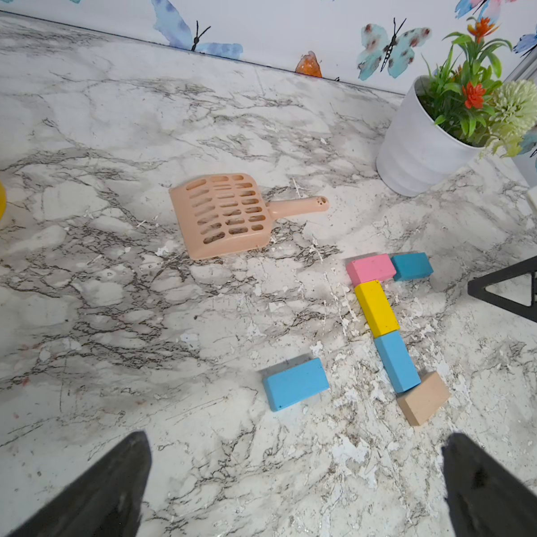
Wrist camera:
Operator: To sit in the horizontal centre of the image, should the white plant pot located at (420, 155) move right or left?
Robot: left
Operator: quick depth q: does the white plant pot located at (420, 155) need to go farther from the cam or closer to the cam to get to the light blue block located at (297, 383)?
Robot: closer
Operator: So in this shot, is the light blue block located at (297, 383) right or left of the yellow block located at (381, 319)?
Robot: left
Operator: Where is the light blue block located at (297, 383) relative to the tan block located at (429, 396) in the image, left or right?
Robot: left
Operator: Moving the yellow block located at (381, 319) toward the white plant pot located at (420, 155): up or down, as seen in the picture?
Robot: up
